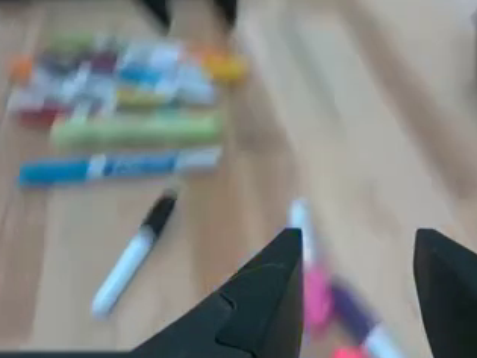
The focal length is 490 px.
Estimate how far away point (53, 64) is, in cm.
43.3
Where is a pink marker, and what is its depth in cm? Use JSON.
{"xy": [315, 276], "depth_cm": 28.2}
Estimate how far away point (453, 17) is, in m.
0.518
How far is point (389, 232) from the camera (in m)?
0.318
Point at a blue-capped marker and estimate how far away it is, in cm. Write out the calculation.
Position in the image: (103, 166)
Endpoints: (19, 175), (220, 157)
Span in the image = √((220 - 19)² + (175 - 157)²) = 202 px
Actual span ≈ 13.6 cm
Distance from the camera = focal length · actual span / span in the image = 490 · 13.6 / 202 = 33.0 cm
